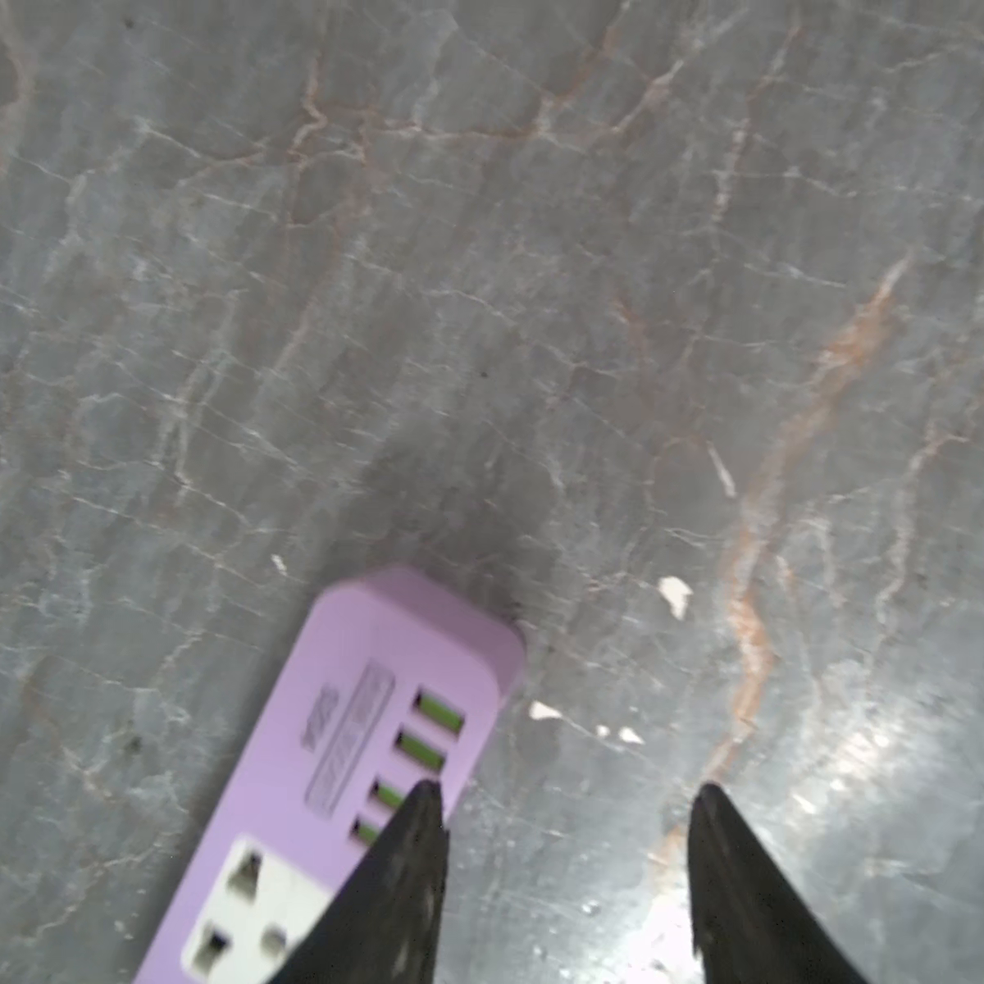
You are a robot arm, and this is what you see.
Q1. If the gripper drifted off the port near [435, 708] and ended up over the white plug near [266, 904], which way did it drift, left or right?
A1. left

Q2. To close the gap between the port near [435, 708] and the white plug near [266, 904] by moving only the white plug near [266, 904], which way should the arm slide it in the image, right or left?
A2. right

